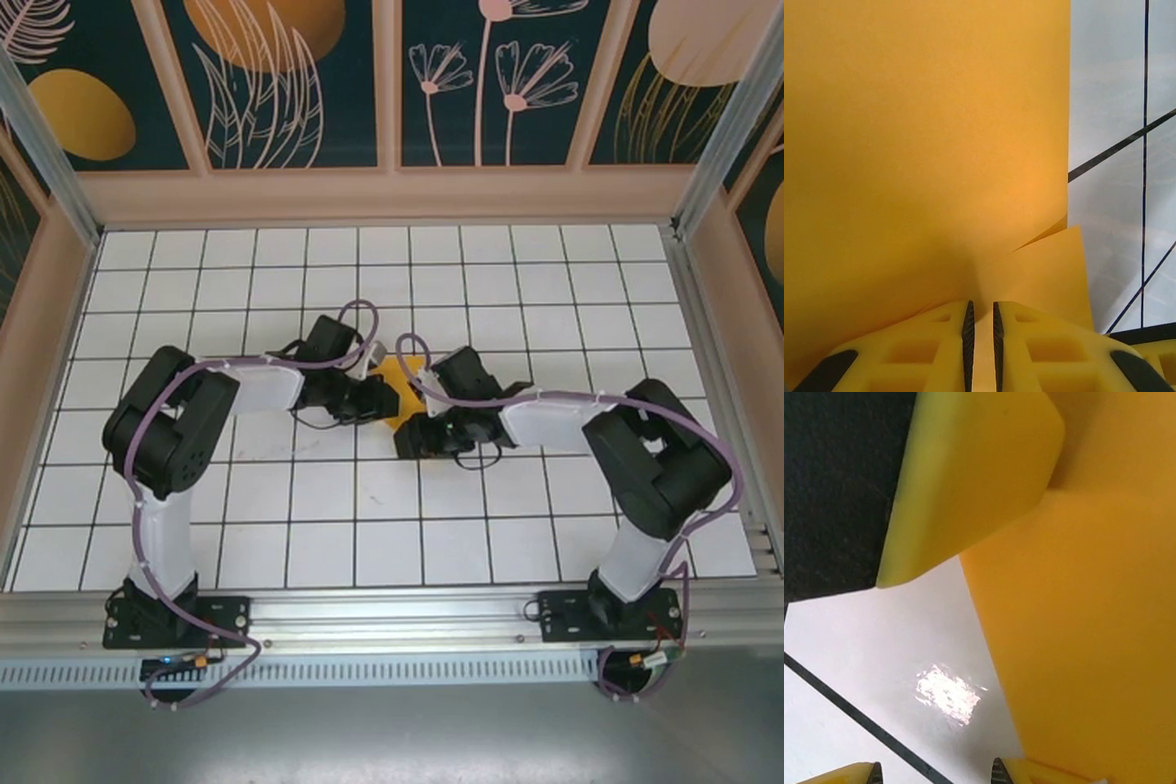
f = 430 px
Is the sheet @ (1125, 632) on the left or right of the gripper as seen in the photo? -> Right.
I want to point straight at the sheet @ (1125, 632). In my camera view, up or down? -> Up.
